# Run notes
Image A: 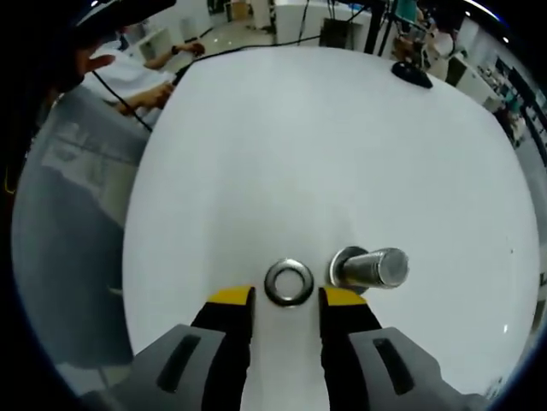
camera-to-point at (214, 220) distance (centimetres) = 14.2
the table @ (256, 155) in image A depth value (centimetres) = 16.2
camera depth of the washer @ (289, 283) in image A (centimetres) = 12.3
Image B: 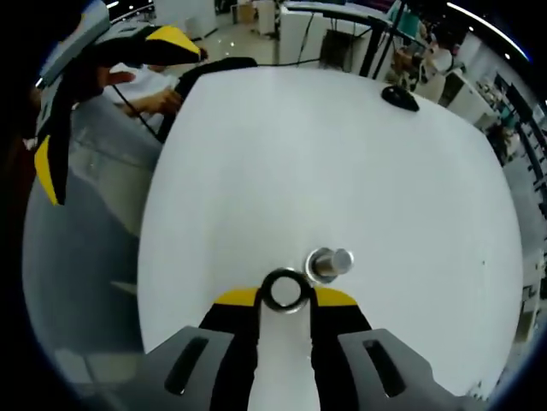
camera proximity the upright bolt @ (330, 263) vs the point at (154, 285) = upright bolt @ (330, 263)
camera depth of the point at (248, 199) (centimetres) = 20.1
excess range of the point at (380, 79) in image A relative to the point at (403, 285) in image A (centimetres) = 10.0
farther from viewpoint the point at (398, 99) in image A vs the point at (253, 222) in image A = point at (398, 99) in image A
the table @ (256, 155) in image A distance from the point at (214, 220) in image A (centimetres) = 7.0
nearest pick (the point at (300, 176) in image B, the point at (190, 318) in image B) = point at (190, 318) in image B
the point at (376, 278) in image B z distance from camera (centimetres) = 17.1
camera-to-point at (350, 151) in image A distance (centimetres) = 16.0
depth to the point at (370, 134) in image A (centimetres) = 16.7
